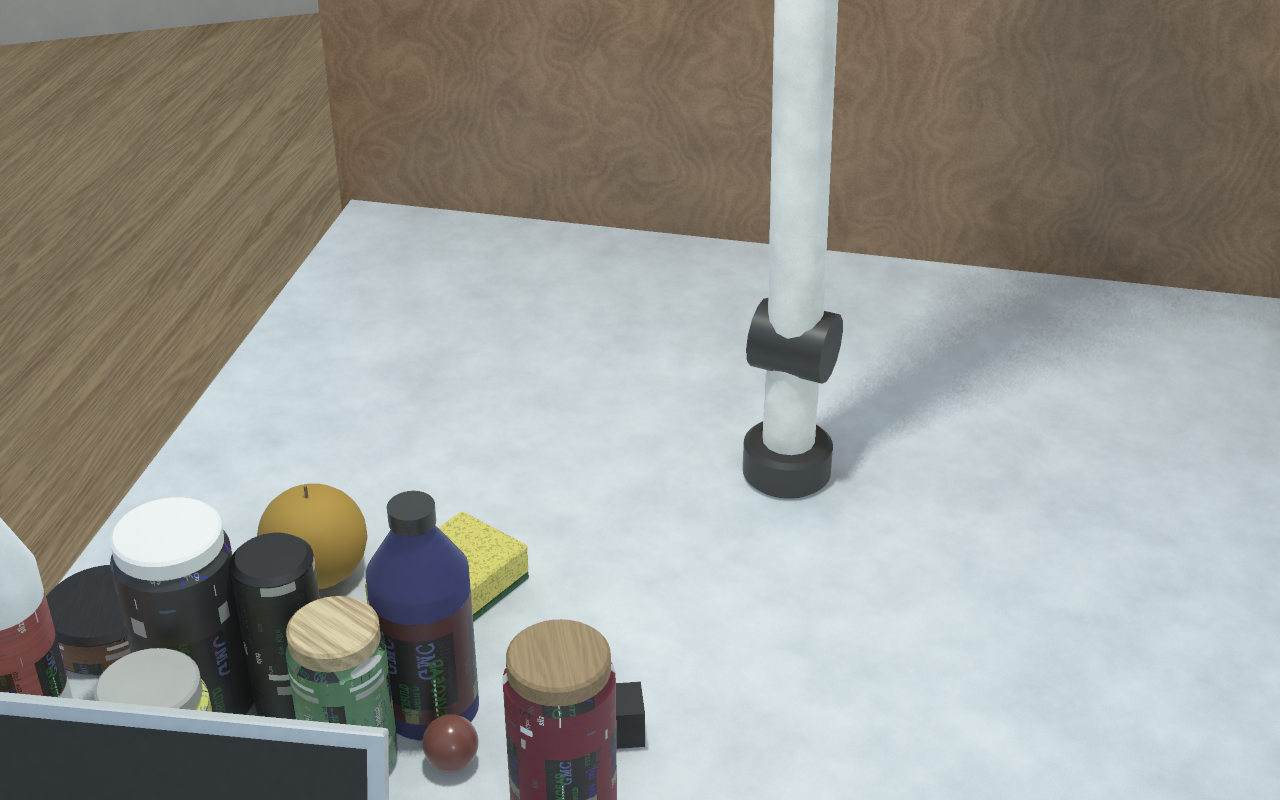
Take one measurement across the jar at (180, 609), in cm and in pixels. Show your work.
Actual size ≈ 6.9 cm
Edge pixels: (123, 618), (235, 601)
Size in the image = √((235 - 123)² + (618 - 601)²) = 113 px
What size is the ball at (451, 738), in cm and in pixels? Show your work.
Actual size ≈ 3.6 cm
Edge pixels: (443, 770), (457, 715)
Size in the image = √((457 - 443)² + (770 - 715)²) = 57 px
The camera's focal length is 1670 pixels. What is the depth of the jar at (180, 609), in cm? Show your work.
Depth = focal length × actual size / size in the image = 1670 × 6.9 / 113 = 102.0 cm
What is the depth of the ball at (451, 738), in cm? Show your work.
Depth = focal length × actual size / size in the image = 1670 × 3.6 / 57 = 105.5 cm
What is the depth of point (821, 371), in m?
1.257
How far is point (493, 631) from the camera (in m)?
1.199
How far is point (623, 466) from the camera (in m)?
1.360
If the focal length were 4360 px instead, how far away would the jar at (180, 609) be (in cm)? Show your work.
Depth = focal length × actual size / size in the image = 4360 × 6.9 / 113 = 266.2 cm
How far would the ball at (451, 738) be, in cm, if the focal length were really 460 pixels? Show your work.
Depth = focal length × actual size / size in the image = 460 × 3.6 / 57 = 29.1 cm
